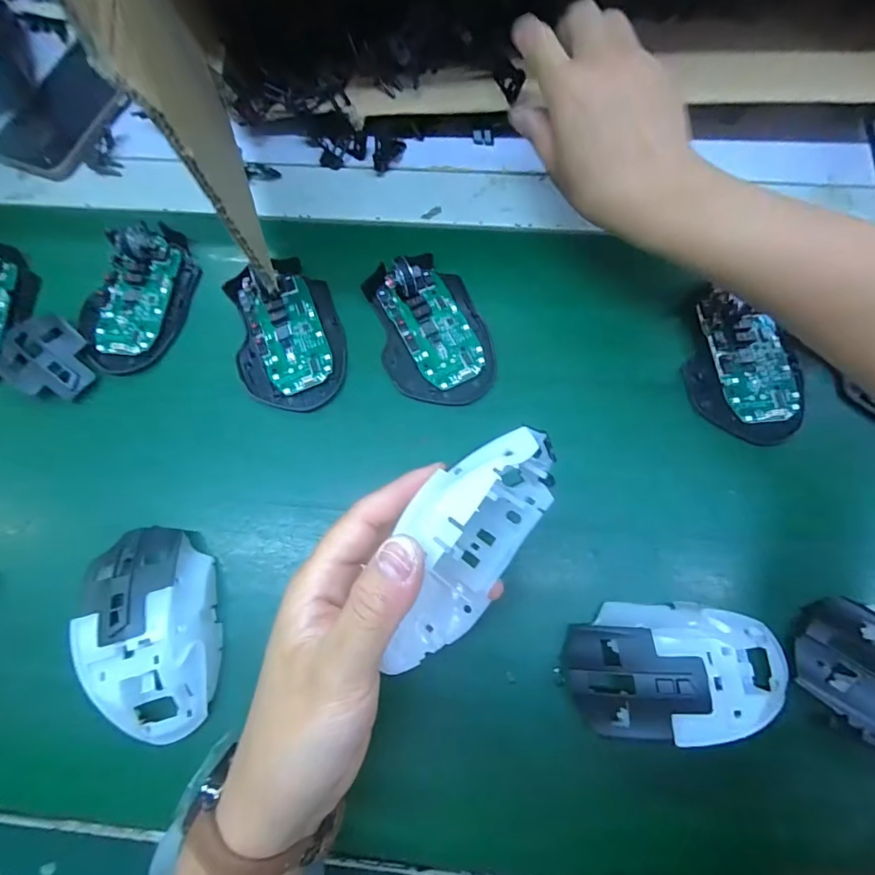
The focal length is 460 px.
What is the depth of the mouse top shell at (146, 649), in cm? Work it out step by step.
Opposite edges: (147, 527), (147, 744)
Physical size ≈ 12.2 cm
Apparent size = 744 - 527 = 217 px
Depth = focal length · physical size / apparent size = 460 · 12.2 / 217 = 25.9 cm
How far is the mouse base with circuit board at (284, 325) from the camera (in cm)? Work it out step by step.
Opposite edges: (275, 259), (304, 413)
Physical size ≈ 10.9 cm
Apparent size = √((304 - 275)² + (413 - 259)²) = 157 px
Depth = focal length · physical size / apparent size = 460 · 10.9 / 157 = 31.9 cm
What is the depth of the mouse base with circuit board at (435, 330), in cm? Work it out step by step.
Opposite edges: (409, 256), (452, 406)
Physical size ≈ 10.7 cm
Apparent size = √((452 - 409)² + (406 - 256)²) = 156 px
Depth = focal length · physical size / apparent size = 460 · 10.7 / 156 = 31.6 cm
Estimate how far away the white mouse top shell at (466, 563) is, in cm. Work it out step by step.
Opposite edges: (532, 428), (381, 672)
Physical size ≈ 12.4 cm
Apparent size = √((532 - 381)² + (672 - 428)²) = 287 px
Depth = focal length · physical size / apparent size = 460 · 12.4 / 287 = 19.9 cm
